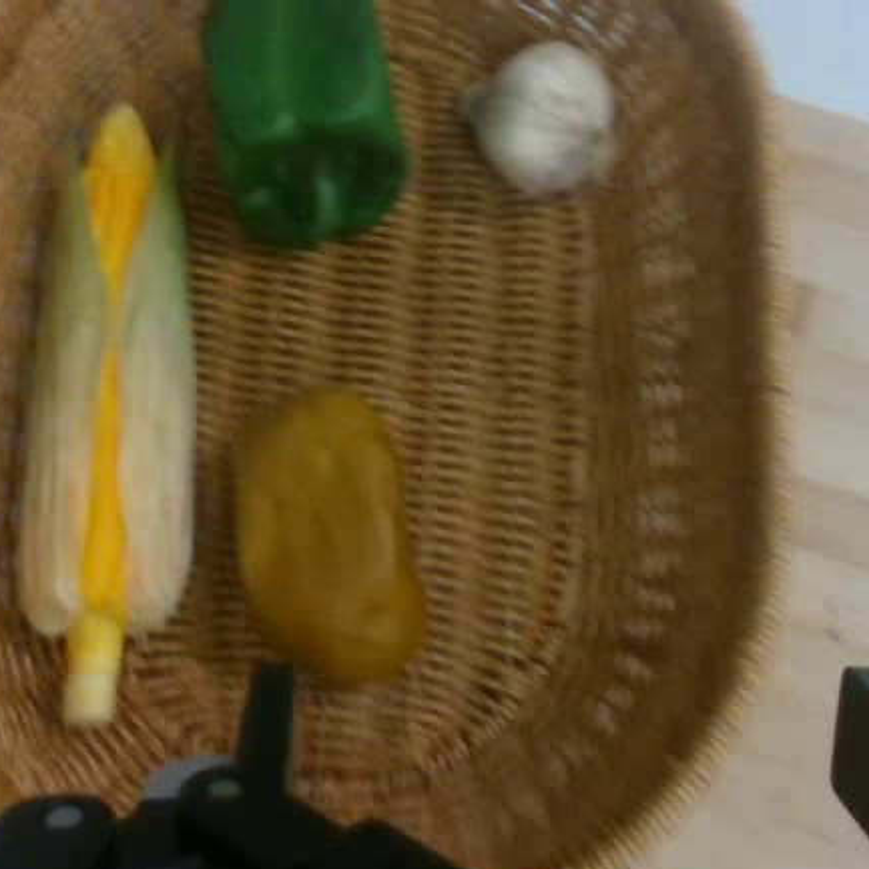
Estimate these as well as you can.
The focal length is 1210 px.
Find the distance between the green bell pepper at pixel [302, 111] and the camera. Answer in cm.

38.4 centimeters

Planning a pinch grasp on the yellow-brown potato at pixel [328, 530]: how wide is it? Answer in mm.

52 millimeters

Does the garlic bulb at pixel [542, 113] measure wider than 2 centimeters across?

Yes

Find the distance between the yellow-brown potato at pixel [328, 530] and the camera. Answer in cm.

36.1 centimeters

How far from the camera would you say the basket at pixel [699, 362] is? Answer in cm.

38.1 centimeters

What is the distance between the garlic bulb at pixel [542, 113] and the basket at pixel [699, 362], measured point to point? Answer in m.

0.098 meters

